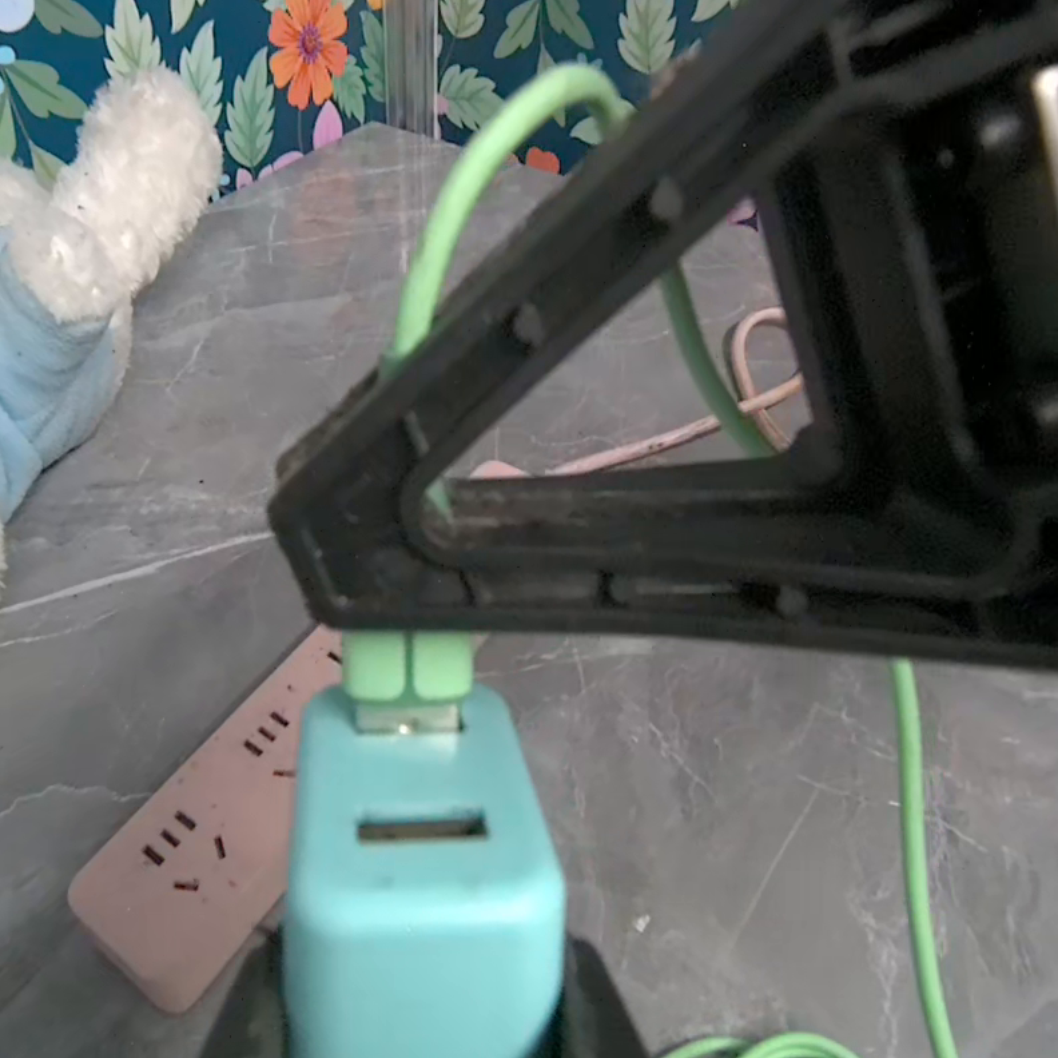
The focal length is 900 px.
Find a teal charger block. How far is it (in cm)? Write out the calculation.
Position in the image: (422, 890)
Edges: (283, 959), (563, 959)
Span in the image = 563 - 283 = 280 px
Real span ~ 2.2 cm
Depth = focal length * real span / span in the image = 900 * 2.2 / 280 = 7.1 cm
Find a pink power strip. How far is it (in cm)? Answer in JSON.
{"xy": [174, 895], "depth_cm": 25.9}
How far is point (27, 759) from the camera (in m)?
0.32
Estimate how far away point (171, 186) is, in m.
0.44
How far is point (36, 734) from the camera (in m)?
0.33
